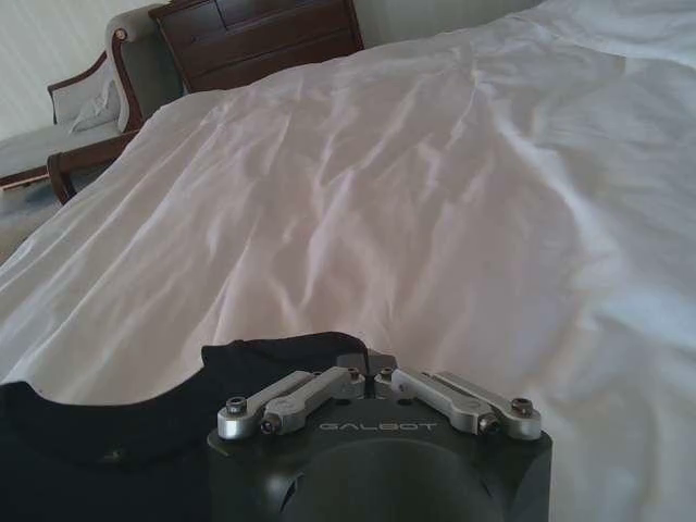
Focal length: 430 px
distance from camera to pixel x=530, y=36: 94 centimetres
estimated depth of pixel x=374, y=218: 48 centimetres
range to pixel x=619, y=502: 23 centimetres
front-most of pixel x=372, y=264, pixel x=520, y=362: pixel x=520, y=362
camera range to pixel x=100, y=159: 137 centimetres
pixel x=74, y=166 distance from lens: 140 centimetres
